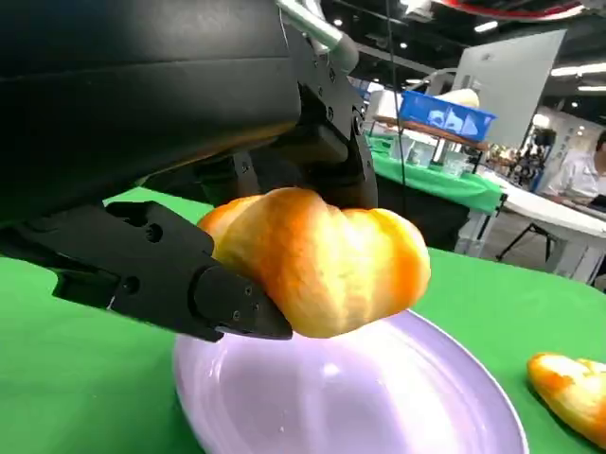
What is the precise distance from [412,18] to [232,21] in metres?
5.882

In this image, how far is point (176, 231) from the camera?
9.4cm

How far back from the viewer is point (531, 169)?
14.995ft

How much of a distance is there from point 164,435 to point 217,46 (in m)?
0.171

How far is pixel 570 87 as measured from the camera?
458.1 cm

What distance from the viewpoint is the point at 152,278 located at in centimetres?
8.6

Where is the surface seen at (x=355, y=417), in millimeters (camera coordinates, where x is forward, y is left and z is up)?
(208, -27, -107)

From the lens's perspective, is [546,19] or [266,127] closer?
[266,127]

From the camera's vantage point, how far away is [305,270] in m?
0.119

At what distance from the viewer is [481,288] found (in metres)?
0.472

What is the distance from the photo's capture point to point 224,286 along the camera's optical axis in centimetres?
10.3

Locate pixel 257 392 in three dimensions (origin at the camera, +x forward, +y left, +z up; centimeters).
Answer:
(20.7, 2.8, -9.2)

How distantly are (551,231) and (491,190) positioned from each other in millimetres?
230

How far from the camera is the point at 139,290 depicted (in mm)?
83

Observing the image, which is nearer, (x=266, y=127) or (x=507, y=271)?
(x=266, y=127)

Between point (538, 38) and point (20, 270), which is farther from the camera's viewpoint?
point (538, 38)

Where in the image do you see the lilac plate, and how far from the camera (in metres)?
[379,397], 0.229 metres

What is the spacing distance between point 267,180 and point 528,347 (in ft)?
2.061
